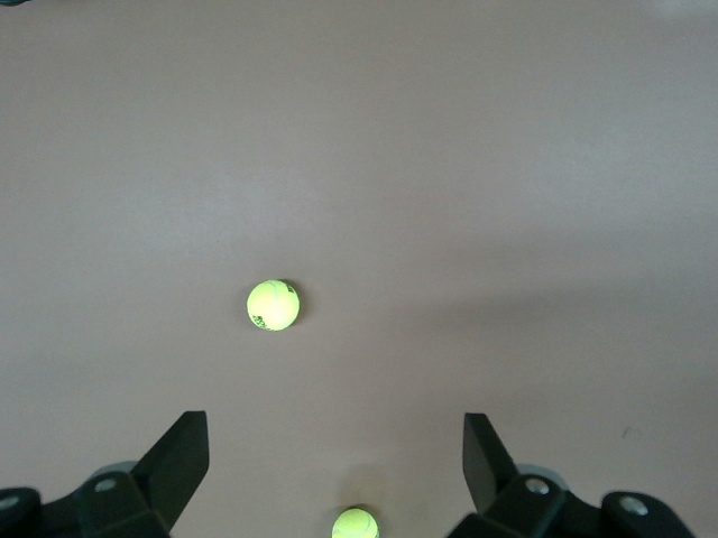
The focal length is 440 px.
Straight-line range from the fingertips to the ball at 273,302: 42.5cm.
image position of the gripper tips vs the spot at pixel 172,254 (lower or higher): Lower.
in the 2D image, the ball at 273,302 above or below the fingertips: Above.
